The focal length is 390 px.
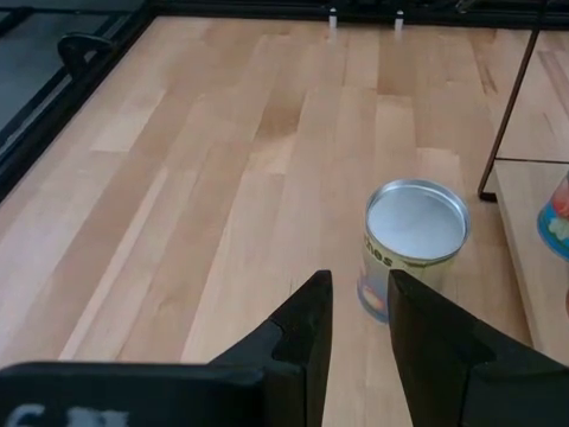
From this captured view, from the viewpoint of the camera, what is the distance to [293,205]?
38.4 centimetres

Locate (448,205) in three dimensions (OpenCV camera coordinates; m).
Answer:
(0.111, -0.005, 0.248)

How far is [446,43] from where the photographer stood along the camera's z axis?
22.41 inches

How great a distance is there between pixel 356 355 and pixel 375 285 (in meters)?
0.058

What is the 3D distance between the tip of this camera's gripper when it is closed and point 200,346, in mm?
226

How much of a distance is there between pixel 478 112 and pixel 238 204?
31.6 cm

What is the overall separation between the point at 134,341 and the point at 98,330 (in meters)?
0.032

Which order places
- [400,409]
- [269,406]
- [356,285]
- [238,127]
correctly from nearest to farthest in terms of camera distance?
1. [269,406]
2. [400,409]
3. [356,285]
4. [238,127]

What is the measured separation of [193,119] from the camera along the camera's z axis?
488 millimetres

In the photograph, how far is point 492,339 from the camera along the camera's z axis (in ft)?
0.204

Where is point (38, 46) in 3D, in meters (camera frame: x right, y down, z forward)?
(-1.463, -0.998, 2.446)

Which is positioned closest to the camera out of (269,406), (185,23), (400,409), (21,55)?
(269,406)

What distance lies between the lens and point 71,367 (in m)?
0.037

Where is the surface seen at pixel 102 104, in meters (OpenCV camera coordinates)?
(-0.234, -0.141, 0.523)

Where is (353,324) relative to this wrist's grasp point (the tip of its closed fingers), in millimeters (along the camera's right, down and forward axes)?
(35, 68, 192)

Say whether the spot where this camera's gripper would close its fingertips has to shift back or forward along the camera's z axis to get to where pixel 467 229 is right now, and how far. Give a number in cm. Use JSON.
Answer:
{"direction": "forward", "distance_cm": 12.6}

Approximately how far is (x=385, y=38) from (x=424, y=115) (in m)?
0.199

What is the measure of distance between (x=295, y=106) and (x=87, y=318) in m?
0.326

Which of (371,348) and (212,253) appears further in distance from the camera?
(212,253)

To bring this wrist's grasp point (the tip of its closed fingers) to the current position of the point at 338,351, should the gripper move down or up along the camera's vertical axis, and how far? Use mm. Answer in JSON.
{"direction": "down", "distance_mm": 85}

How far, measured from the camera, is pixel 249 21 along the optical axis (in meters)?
0.649

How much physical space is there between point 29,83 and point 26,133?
6.926 ft

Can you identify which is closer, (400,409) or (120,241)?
(400,409)

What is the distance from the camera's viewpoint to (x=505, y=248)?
1.082 feet

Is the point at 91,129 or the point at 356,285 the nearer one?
the point at 356,285

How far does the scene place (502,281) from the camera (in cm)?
31.0

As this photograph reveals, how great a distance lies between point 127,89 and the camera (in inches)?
21.33
